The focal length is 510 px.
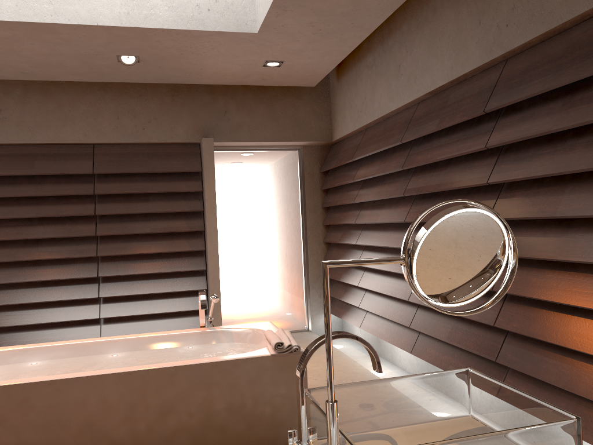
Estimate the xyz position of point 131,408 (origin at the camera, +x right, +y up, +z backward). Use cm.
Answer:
(-79, -89, -246)

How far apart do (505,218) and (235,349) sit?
5.65 ft

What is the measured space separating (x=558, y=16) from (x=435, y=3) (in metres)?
1.14

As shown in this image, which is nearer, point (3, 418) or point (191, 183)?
point (3, 418)

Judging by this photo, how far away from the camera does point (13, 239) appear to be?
4.52 m

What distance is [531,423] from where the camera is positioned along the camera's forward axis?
3.29ft

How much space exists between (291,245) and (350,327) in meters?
1.06

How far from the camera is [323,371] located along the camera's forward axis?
403 cm

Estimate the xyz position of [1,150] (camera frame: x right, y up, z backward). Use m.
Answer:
(-2.65, 0.65, -4.62)

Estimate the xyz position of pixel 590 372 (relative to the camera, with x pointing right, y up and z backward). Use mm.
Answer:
(1247, -634, -2175)

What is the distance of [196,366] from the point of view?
8.33 ft

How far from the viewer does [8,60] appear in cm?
389

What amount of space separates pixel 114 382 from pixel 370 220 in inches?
98.0

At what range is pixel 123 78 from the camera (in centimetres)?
448

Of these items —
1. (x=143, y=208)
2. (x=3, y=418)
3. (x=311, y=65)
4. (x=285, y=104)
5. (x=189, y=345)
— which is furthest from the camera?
(x=285, y=104)

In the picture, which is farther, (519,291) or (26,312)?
(26,312)

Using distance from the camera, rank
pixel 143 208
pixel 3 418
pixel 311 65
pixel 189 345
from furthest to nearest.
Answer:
pixel 143 208 → pixel 311 65 → pixel 189 345 → pixel 3 418

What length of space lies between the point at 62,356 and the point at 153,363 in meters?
0.64

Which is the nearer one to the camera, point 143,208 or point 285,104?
point 143,208

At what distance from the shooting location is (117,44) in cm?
367

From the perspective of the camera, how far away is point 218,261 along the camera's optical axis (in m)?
4.79

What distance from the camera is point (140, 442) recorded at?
247 cm

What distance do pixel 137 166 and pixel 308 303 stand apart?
2.26 metres
